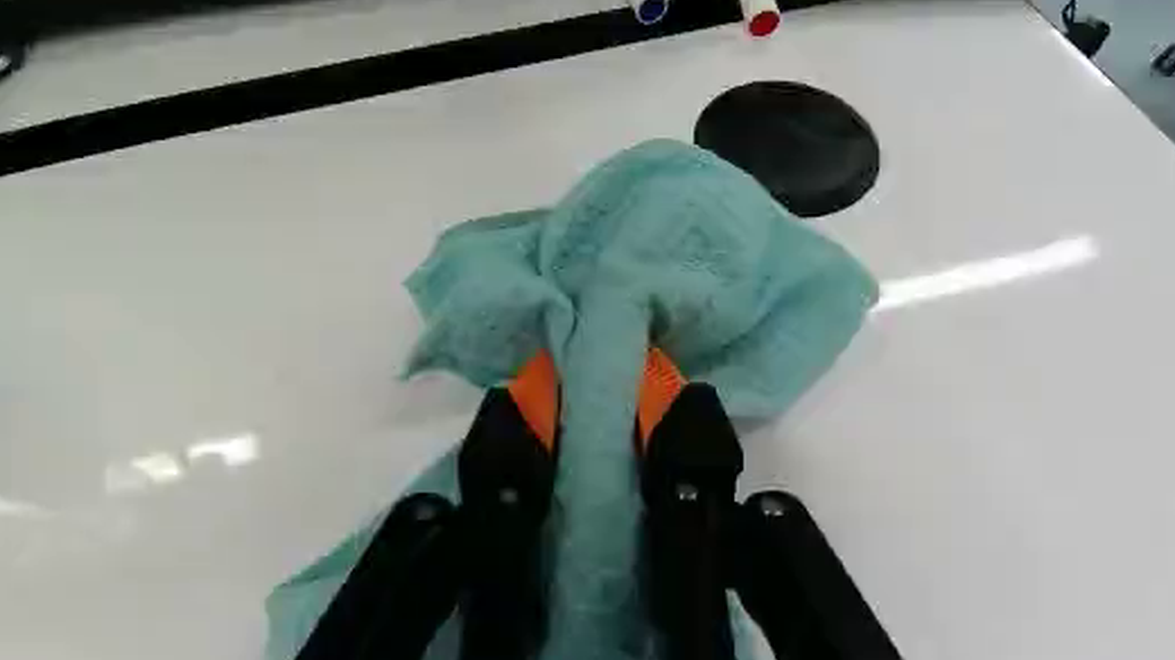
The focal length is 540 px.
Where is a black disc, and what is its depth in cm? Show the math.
Location: (789, 134)
Endpoints: (727, 92), (865, 191)
Apparent size = √((865 - 727)² + (191 - 92)²) = 170 px
Physical size ≈ 8.6 cm
Distance from the camera = focal length · physical size / apparent size = 540 · 8.6 / 170 = 27.3 cm
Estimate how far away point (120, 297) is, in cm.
23.7
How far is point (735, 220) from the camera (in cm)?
17.4
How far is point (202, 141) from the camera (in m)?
0.28
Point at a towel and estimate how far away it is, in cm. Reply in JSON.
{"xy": [669, 247], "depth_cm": 17.0}
